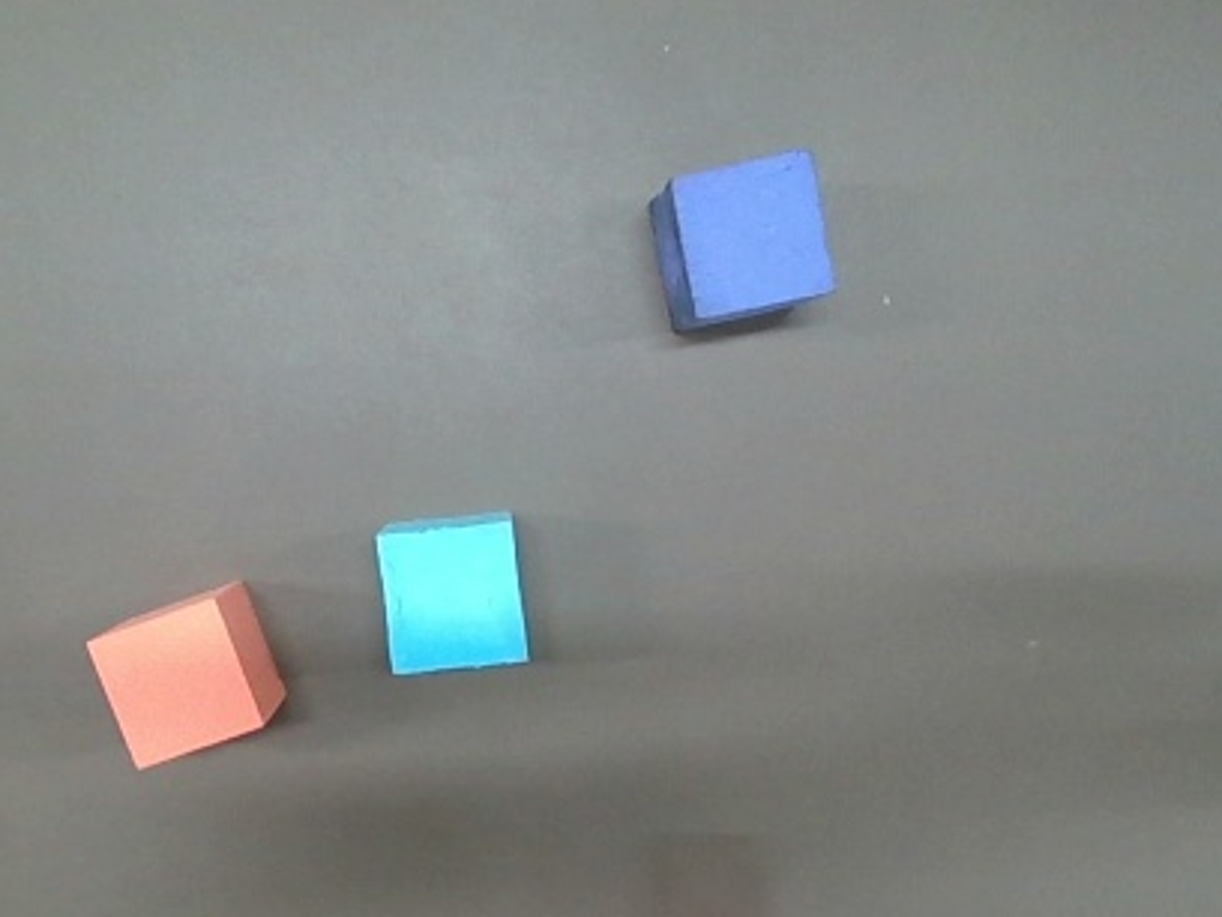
Seen from the wrist camera, is moving the orange cube at (190,675) toward the grainy sky-blue foam cube at (450,570) a move to the right or to the left? Answer in JSON.
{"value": "right"}
For grasp planning: is the width of the grainy sky-blue foam cube at (450,570) less than 80mm? Answer in JSON.
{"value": true}
